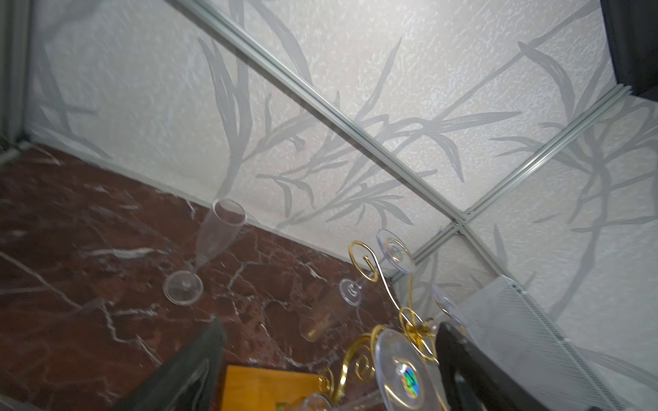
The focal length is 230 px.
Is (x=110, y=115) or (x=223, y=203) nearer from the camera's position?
(x=223, y=203)

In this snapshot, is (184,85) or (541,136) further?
(541,136)

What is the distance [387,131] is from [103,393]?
72.0 centimetres

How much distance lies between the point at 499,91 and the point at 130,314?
95.8 cm

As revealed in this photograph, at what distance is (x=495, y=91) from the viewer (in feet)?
2.084

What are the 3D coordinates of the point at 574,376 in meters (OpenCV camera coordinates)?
(0.584, 0.381, 0.545)

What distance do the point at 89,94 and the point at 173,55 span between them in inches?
7.39

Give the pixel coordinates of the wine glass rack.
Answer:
[414,330]

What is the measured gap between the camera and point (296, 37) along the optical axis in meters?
0.480

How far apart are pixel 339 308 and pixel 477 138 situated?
66.5 centimetres

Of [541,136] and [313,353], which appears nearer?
[313,353]

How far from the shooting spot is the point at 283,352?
0.497m

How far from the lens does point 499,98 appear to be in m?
0.651

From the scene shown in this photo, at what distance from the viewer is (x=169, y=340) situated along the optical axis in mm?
383

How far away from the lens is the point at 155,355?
0.360 metres

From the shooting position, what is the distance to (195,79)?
0.487 metres

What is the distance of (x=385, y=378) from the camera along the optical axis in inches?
6.39

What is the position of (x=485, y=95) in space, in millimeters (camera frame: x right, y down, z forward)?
(437, -284, 638)
